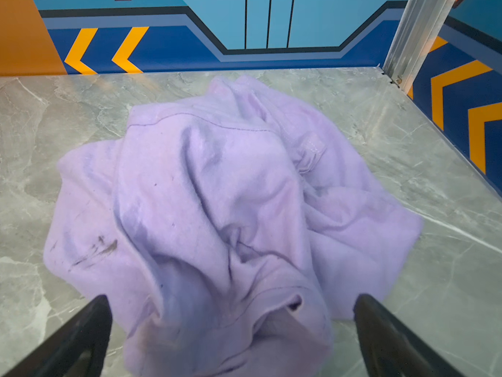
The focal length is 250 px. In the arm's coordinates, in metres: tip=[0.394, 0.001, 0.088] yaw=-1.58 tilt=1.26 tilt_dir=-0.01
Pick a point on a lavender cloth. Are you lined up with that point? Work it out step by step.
Lavender cloth: at (223, 200)
Where the gripper would land, going straight down: (232, 353)
Error right in the image ≈ -0.004 m
Error up in the image ≈ 0.056 m
Image right, in the arm's axes = (cos(yaw), sin(yaw)) = (cos(-1.58), sin(-1.58)) = (-0.009, -1.000)
Image up, in the arm's axes = (-sin(yaw), cos(yaw)) = (1.000, -0.009)
Move = error right × image right + error up × image up = -0.004 × (-0.009, -1.000) + 0.056 × (1.000, -0.009) = (0.056, 0.003) m
Target = tip + move = (0.394, 0.001) + (0.056, 0.003) = (0.450, 0.004) m
Distance to move = √(0.056² + 0.003²) = 0.056 m
Lined up (within 0.02 m)? 0.056 ≥ 0.02, so no
